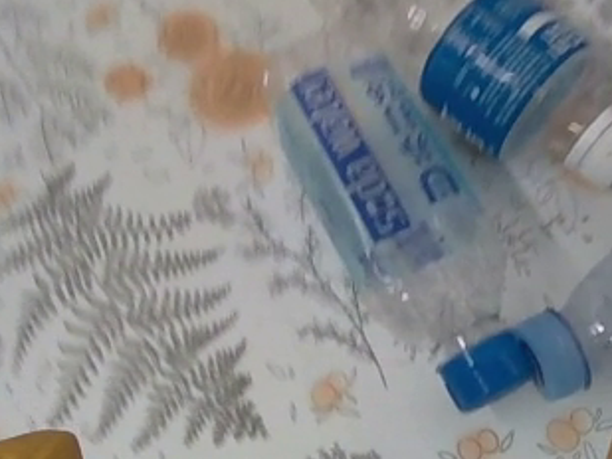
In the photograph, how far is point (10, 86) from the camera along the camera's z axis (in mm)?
396

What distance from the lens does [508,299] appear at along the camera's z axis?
32.8cm

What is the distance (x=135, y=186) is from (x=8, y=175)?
0.063m

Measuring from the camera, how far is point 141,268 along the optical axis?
0.351m

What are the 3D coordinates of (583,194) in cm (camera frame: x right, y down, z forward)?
(12.3, -1.5, 34.1)

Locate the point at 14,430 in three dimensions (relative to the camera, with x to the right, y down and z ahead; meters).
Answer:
(-0.120, 0.082, 0.331)

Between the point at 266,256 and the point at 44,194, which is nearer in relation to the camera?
the point at 266,256

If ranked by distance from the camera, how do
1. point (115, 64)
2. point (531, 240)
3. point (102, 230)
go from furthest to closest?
point (115, 64), point (102, 230), point (531, 240)

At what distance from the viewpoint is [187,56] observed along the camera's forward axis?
1.282ft

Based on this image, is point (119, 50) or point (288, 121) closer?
point (288, 121)

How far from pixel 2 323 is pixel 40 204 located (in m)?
0.057

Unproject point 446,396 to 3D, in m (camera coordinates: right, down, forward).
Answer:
(0.057, 0.067, 0.317)

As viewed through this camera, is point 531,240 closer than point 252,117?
Yes

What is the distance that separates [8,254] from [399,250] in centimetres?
18.6

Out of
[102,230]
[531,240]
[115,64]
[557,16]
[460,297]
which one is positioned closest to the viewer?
[460,297]

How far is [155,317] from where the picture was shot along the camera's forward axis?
342 millimetres

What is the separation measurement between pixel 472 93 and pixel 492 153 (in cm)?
2.9

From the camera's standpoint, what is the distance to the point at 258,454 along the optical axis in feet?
1.038

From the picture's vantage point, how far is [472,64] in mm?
307

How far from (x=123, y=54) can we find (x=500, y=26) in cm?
19.3

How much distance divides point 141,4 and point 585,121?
0.769ft

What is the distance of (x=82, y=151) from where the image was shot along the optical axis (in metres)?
0.377

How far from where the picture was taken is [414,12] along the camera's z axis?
0.320 meters
